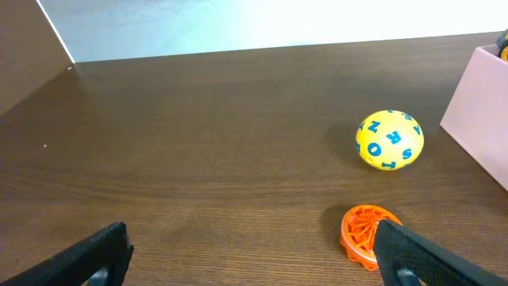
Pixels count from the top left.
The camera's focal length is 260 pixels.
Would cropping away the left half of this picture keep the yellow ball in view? yes
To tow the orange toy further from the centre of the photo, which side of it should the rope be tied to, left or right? right
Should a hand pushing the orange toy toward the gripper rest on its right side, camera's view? yes
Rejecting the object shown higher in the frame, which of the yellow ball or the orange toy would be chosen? the orange toy
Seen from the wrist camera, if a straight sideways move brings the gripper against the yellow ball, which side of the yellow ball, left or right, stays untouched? right
